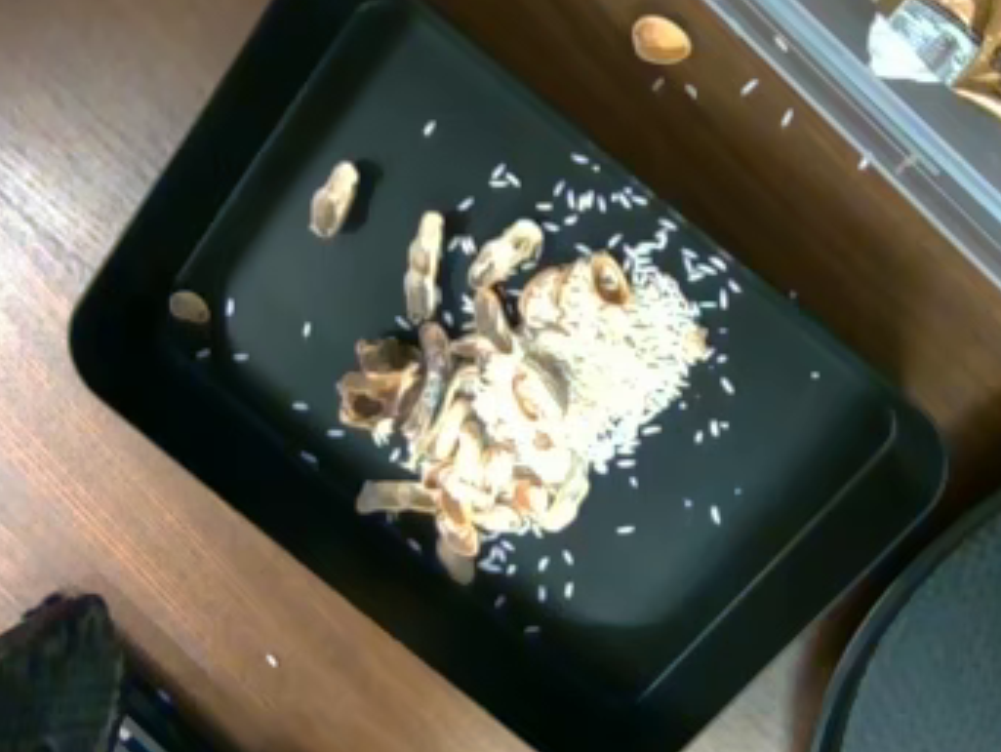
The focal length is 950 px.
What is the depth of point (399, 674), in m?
0.40
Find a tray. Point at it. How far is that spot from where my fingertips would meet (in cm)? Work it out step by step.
Where the fingertips would meet: pixel (581, 642), depth ≈ 9.5 cm
Tray: pixel (604, 668), depth ≈ 38.1 cm
Forward = object depth − fingertip depth = 38.1 − 9.5 = 28.6 cm
Right of the fingertips ≈ 0.6 cm
Down from the fingertips ≈ 11.2 cm
Total distance = √(forward² + right² + down²) = √(28.6² + 0.6² + 11.2²) = 30.7 cm
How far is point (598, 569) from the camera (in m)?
0.37
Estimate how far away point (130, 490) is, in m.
0.40
